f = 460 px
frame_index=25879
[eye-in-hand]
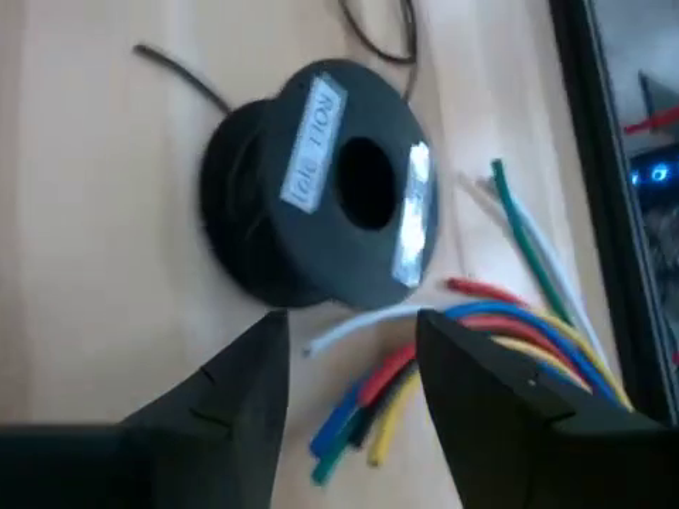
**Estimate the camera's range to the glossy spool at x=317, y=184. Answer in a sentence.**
The glossy spool at x=317, y=184 sits 11.0 cm from the camera.

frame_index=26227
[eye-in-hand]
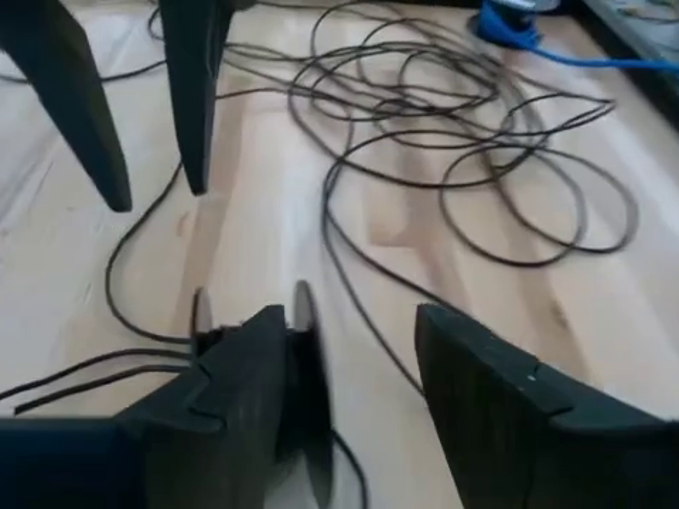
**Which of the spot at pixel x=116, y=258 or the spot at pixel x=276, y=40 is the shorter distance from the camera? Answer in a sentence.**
Between the spot at pixel x=116, y=258 and the spot at pixel x=276, y=40, the one that comes first in depth is the spot at pixel x=116, y=258.

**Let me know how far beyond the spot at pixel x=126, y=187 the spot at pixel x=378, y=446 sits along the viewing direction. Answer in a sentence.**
Depth-wise, the spot at pixel x=378, y=446 exceeds the spot at pixel x=126, y=187 by 3.5 cm.

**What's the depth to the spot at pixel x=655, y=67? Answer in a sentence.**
Relative to the camera, the spot at pixel x=655, y=67 sits at a depth of 35.0 cm.

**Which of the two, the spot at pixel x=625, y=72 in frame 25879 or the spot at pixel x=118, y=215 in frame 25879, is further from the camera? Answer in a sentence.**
For the spot at pixel x=625, y=72 in frame 25879 versus the spot at pixel x=118, y=215 in frame 25879, the deeper object is the spot at pixel x=625, y=72 in frame 25879.

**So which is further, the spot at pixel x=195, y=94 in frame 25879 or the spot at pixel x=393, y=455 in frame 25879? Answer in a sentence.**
Of the spot at pixel x=195, y=94 in frame 25879 and the spot at pixel x=393, y=455 in frame 25879, the one farther from the camera is the spot at pixel x=393, y=455 in frame 25879.

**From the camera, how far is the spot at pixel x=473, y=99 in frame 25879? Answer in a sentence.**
The spot at pixel x=473, y=99 in frame 25879 appears at a camera distance of 23.5 cm.

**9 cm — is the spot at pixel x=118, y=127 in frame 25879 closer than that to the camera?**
No.

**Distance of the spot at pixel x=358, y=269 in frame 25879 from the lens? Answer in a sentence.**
The camera sees the spot at pixel x=358, y=269 in frame 25879 at a depth of 11.6 cm.

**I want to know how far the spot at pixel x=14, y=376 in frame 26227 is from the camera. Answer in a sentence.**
The depth of the spot at pixel x=14, y=376 in frame 26227 is 16.5 cm.

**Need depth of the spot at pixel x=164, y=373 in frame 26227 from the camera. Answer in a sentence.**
From the lens, the spot at pixel x=164, y=373 in frame 26227 is about 17.4 cm away.

